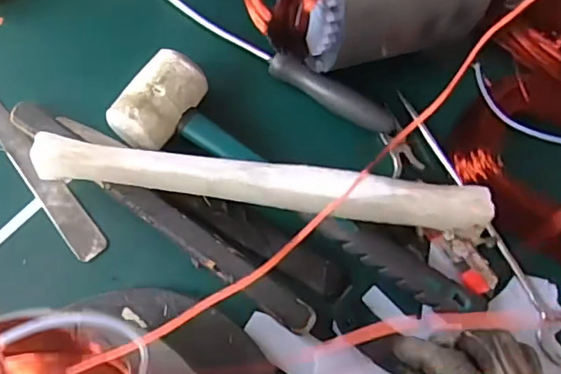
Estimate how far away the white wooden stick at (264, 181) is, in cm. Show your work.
Endpoints: (30, 154), (494, 214)
True span ≈ 30.4 cm
Span in pixels = √((494 − 30)² + (214 − 154)²) = 468 px
Focal length ≈ 540 px
Distance = focal length × true span / span in pixels = 540 × 30.4 / 468 = 35.1 cm
